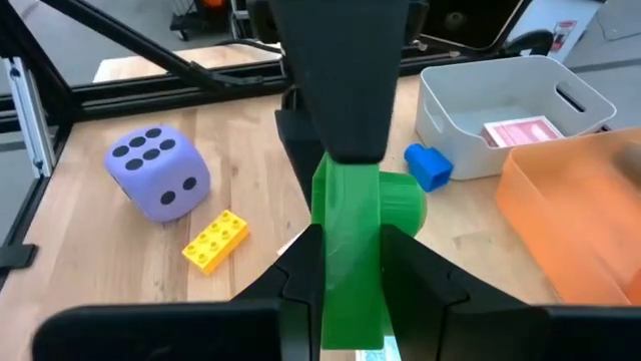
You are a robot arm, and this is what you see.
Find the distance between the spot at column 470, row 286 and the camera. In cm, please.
6.4cm
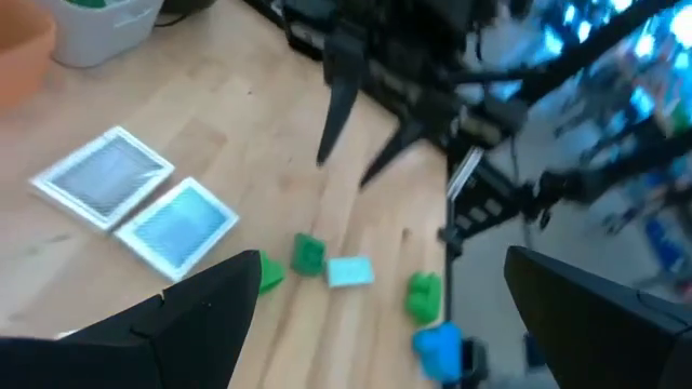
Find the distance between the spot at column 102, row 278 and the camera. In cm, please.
28.5cm
